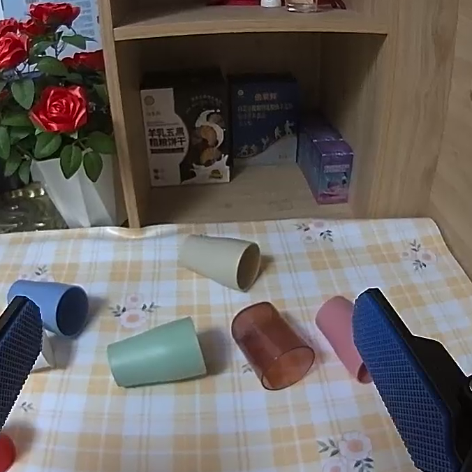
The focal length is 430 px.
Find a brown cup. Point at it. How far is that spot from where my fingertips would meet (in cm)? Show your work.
Where the fingertips would meet: at (196, 307), depth ≈ 12.9 cm
Brown cup: at (279, 356), depth ≈ 42.9 cm
Forward = object depth − fingertip depth = 42.9 − 12.9 = 30.0 cm
Right of the fingertips ≈ 9.1 cm
Down from the fingertips ≈ 14.2 cm
Distance = √(forward² + right² + down²) = √(30.0² + 9.1² + 14.2²) = 34.4 cm
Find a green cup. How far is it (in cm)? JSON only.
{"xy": [167, 352], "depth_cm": 45.3}
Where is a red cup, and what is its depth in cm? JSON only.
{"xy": [334, 318], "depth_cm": 48.9}
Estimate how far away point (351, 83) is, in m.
0.757
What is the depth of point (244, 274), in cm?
62.2
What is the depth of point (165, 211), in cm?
85.6
